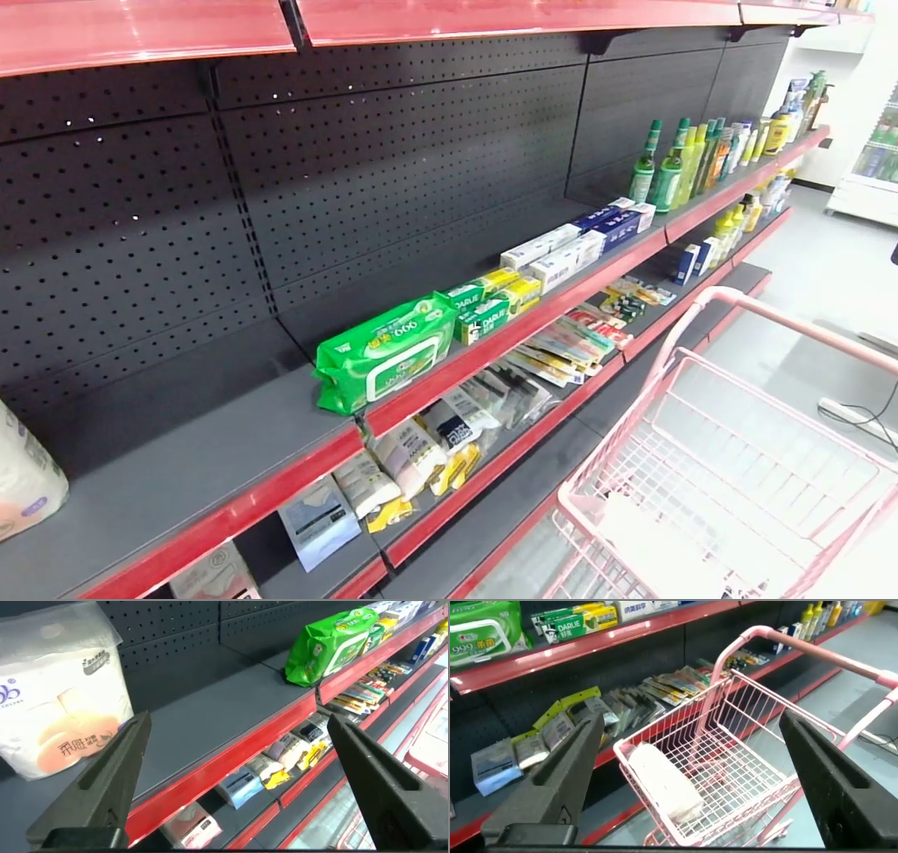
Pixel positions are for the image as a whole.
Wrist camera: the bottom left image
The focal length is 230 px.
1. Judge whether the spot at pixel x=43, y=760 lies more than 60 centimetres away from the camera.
No
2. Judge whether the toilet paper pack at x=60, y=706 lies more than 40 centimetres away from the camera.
No
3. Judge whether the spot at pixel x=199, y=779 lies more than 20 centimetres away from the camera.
Yes
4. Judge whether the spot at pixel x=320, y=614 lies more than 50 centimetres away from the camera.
Yes
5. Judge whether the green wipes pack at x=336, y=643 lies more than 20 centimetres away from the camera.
Yes
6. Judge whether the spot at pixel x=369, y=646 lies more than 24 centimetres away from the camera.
Yes
